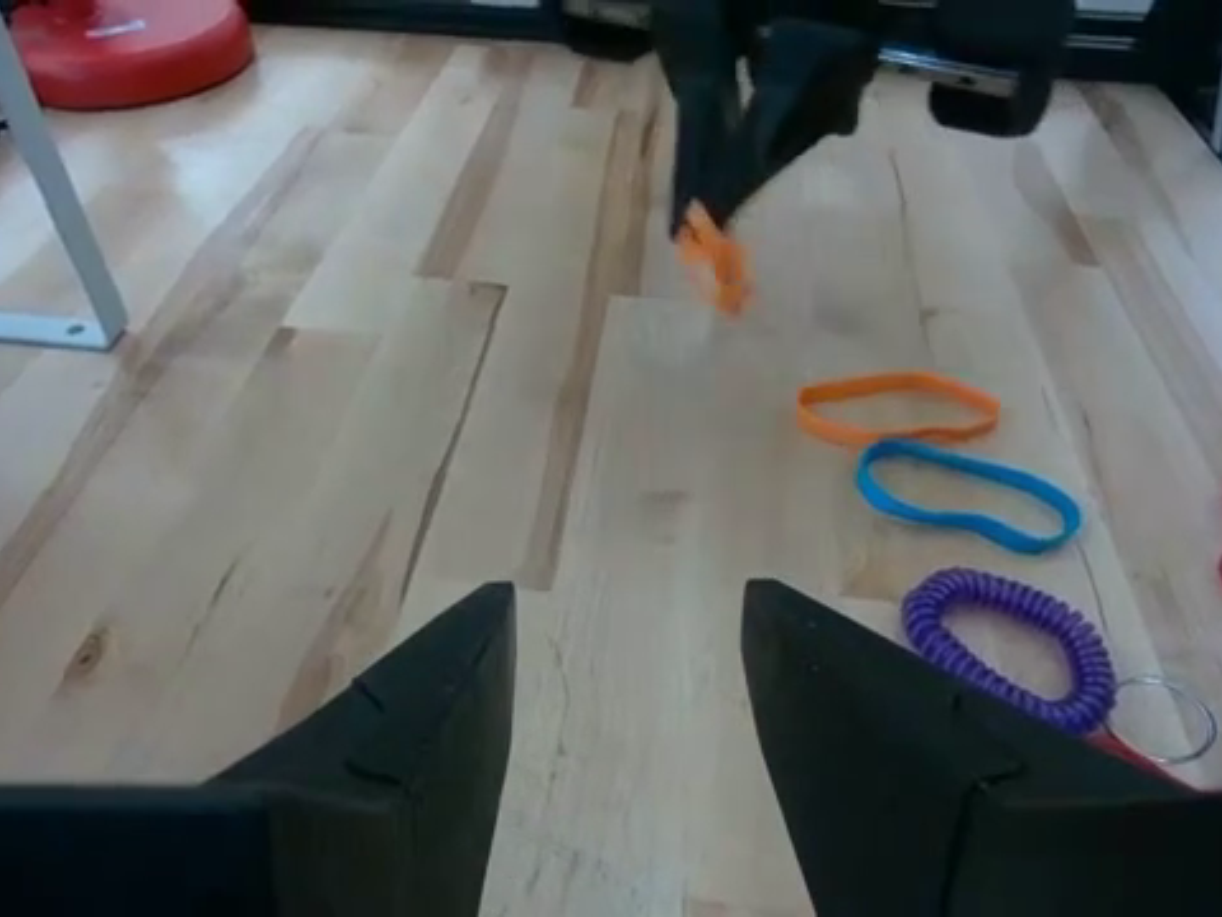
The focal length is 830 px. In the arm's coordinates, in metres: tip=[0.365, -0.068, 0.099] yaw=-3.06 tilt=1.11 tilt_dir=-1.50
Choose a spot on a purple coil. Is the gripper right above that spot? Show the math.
Purple coil: at (955, 587)
Spot straight below the gripper: (591, 886)
Error right in the picture ≈ 0.112 m
Error up in the picture ≈ 0.084 m
Picture right, in the arm's axes = (cos(yaw), sin(yaw)) = (cos(-3.06), sin(-3.06)) = (-0.997, -0.082)
Picture up, in the arm's axes = (-sin(yaw), cos(yaw)) = (0.082, -0.997)
Move = error right * picture right + error up * picture up = 0.112 * (-0.997, -0.082) + 0.084 * (0.082, -0.997) = (-0.105, -0.093) m
New position = tip + move = (0.365, -0.068) + (-0.105, -0.093) = (0.260, -0.161) m
Distance to move = sqrt((-0.105)^2 + (-0.093)^2) = 0.140 m
Lined up (within 0.02 m)? 0.140 >= 0.02, so no
